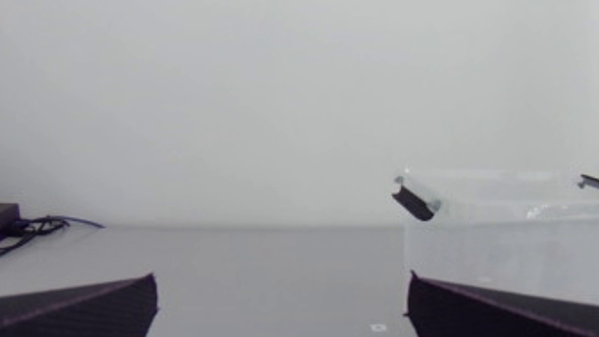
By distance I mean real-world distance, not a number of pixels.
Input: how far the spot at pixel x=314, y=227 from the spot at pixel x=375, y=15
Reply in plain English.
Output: About 44.7 centimeters.
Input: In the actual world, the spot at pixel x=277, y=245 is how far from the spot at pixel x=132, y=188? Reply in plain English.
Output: Around 31.9 centimeters, point to point.
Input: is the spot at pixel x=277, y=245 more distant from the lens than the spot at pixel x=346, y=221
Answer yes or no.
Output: No
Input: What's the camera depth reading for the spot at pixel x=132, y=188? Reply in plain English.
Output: 76.9 centimeters, roughly.
